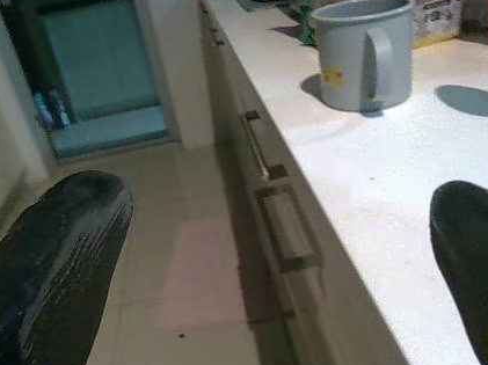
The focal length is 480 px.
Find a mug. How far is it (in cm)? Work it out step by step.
Location: (365, 53)
Edge pixels: (319, 60), (411, 49)
Span in the image = sqrt((411 - 319)^2 + (60 - 49)^2) = 93 px
True span: about 7.4 cm
Distance = focal length * true span / span in the image = 480 * 7.4 / 93 = 38.2 cm
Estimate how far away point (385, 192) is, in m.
0.28
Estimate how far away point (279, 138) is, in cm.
40.2
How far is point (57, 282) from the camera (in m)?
0.07
